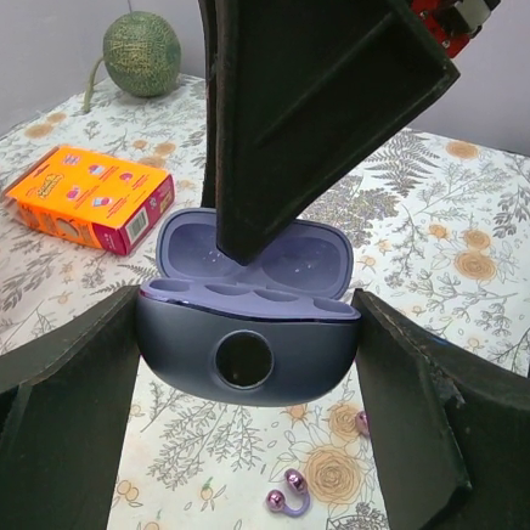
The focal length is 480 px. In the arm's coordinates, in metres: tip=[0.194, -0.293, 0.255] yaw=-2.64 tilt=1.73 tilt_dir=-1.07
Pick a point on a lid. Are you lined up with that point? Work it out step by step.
Lid: at (309, 261)
Going straight down, the gripper lands at: (248, 300)
Gap right in the picture ≈ 0.021 m
Gap up in the picture ≈ 0.013 m
Picture right, in the arm's axes = (cos(yaw), sin(yaw)) = (cos(-2.64), sin(-2.64)) = (-0.877, -0.481)
Picture up, in the arm's axes = (-sin(yaw), cos(yaw)) = (0.481, -0.877)
Move = gap right * picture right + gap up * picture up = 0.021 * (-0.877, -0.481) + 0.013 * (0.481, -0.877) = (-0.012, -0.022) m
Goal = tip + move = (0.194, -0.293) + (-0.012, -0.022) = (0.182, -0.315) m
Length of the move = sqrt((-0.012)^2 + (-0.022)^2) = 0.025 m
Lined up (within 0.02 m)? 0.025 >= 0.02, so no
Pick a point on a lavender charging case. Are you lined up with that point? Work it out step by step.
Lavender charging case: at (260, 334)
Going straight down, the gripper lands at: (248, 300)
Gap right in the picture ≈ 0.004 m
Gap up in the picture ≈ -0.024 m
Picture right, in the arm's axes = (cos(yaw), sin(yaw)) = (cos(-2.64), sin(-2.64)) = (-0.877, -0.481)
Picture up, in the arm's axes = (-sin(yaw), cos(yaw)) = (0.481, -0.877)
Move = gap right * picture right + gap up * picture up = 0.004 * (-0.877, -0.481) + (-0.024) * (0.481, -0.877) = (-0.015, 0.019) m
Goal = tip + move = (0.194, -0.293) + (-0.015, 0.019) = (0.179, -0.274) m
Length of the move = sqrt((-0.015)^2 + 0.019^2) = 0.024 m
Lined up (within 0.02 m)? 0.024 >= 0.02, so no
